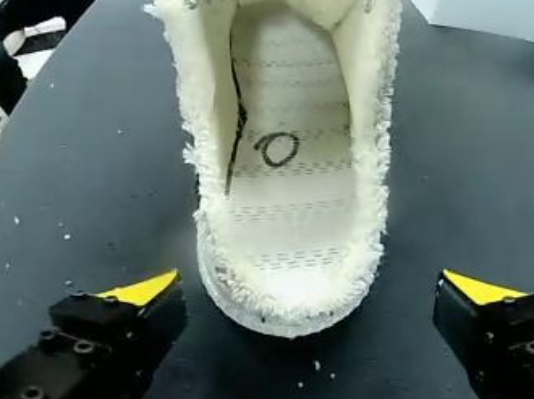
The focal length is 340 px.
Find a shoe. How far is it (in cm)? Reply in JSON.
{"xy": [277, 73], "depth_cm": 22.3}
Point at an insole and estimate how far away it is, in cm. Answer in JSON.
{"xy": [292, 183], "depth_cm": 16.5}
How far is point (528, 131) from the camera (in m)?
0.231
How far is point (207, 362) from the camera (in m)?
0.117
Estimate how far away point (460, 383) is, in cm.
11.7
